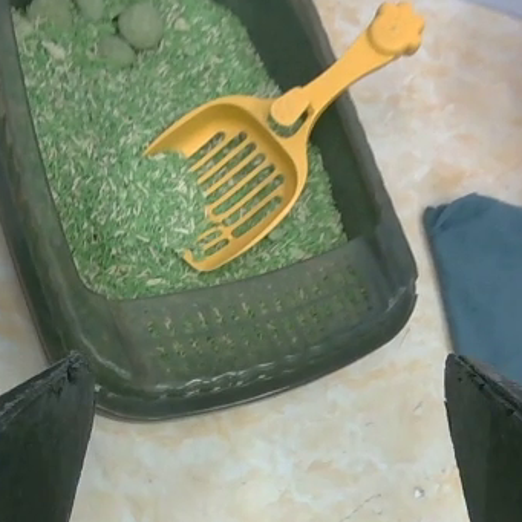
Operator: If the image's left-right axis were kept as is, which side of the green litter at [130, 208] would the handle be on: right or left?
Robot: Right.
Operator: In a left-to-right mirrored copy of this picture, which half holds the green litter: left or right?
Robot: Right.
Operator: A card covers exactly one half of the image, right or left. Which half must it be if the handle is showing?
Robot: Left.
